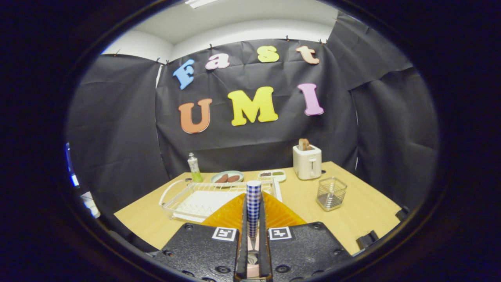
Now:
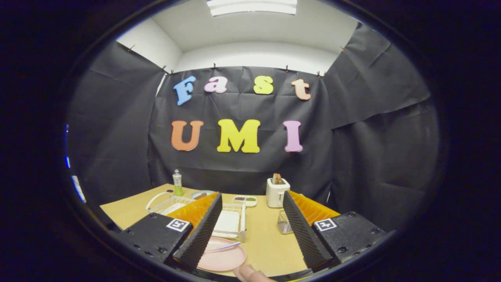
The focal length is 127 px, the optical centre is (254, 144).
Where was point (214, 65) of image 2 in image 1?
[210, 45]
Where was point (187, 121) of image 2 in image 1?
[194, 102]
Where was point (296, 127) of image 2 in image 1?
[312, 89]
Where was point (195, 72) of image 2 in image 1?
[191, 55]
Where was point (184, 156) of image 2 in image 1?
[197, 138]
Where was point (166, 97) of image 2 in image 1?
[168, 86]
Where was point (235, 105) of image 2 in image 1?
[243, 76]
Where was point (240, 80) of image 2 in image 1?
[242, 54]
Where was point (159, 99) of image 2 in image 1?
[161, 89]
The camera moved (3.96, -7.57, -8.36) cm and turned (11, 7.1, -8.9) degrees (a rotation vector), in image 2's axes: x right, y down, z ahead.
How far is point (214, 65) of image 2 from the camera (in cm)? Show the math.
Match in image 1: (210, 45)
Lens distortion: too large to triangulate
Depth by eye ≈ 104.6 cm
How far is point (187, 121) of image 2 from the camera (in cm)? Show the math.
Match in image 1: (194, 102)
Lens distortion: too large to triangulate
Depth by eye ≈ 98.1 cm
